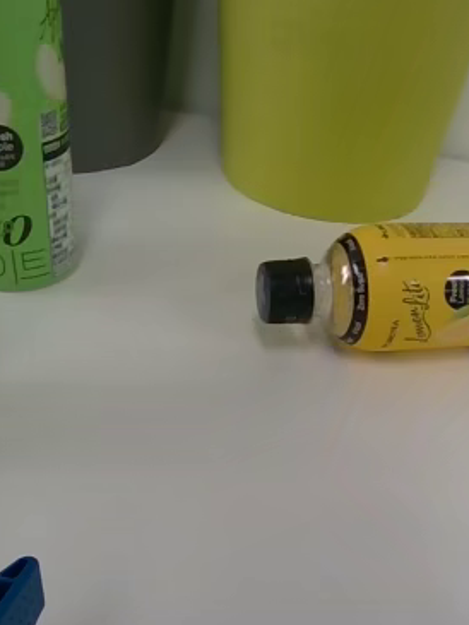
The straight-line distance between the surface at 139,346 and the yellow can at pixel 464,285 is 16cm.
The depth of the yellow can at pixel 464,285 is 31cm.
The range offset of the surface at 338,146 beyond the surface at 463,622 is 22cm.
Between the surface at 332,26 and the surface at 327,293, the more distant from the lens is the surface at 332,26.
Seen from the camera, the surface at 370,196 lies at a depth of 46cm.
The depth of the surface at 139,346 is 33cm.
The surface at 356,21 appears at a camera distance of 39cm.
